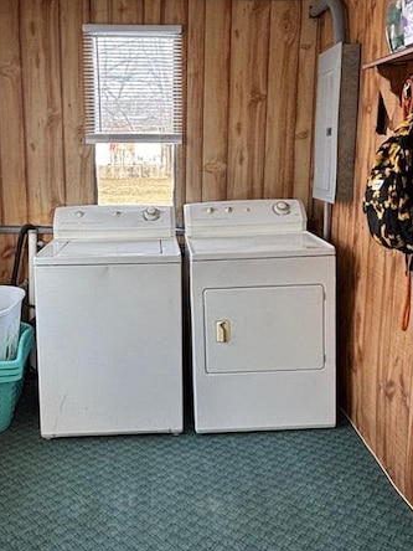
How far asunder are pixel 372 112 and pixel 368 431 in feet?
4.70

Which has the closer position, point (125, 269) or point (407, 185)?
point (407, 185)

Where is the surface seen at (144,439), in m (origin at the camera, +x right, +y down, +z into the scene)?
(-0.30, 0.77, 2.71)

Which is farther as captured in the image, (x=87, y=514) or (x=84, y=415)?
(x=84, y=415)

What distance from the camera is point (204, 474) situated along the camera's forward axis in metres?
2.44

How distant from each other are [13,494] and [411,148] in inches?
78.1

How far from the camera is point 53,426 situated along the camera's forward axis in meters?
2.67

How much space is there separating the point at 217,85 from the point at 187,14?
0.42 meters

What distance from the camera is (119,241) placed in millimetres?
2974

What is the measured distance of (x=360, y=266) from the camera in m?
2.67

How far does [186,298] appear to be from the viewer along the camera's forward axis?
10.2ft

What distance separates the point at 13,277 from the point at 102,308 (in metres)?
0.90

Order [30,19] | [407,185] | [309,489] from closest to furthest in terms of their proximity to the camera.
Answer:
1. [407,185]
2. [309,489]
3. [30,19]

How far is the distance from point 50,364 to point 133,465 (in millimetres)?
599

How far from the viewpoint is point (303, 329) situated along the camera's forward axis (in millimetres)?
2718

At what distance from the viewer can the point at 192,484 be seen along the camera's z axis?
2.37m

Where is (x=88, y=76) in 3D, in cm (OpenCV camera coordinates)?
(-67, -113, 306)

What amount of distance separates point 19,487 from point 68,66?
85.1 inches

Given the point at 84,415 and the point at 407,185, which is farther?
the point at 84,415

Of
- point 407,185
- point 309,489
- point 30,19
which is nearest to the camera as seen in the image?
point 407,185

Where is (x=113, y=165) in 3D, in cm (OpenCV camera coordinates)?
(-55, -65, 321)

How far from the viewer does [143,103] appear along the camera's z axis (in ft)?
10.3

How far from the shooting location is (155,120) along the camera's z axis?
316 cm
